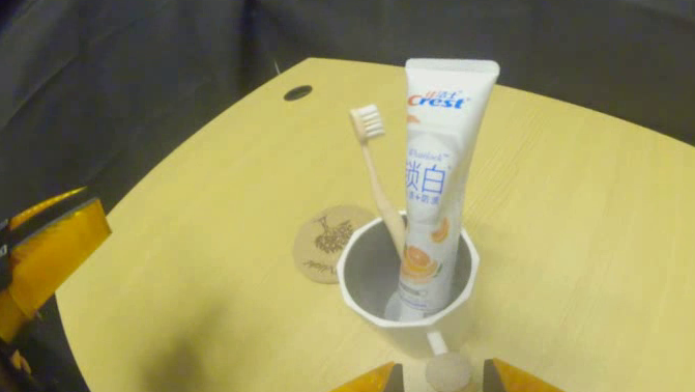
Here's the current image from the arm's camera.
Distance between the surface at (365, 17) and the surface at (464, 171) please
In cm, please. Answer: 62.4 cm.
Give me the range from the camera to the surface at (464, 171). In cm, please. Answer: 15.6 cm.
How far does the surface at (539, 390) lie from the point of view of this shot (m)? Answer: 0.089 m.
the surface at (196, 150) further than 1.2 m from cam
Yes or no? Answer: No.
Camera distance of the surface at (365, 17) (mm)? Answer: 619 mm.
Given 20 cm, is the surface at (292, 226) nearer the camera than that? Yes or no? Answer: No.
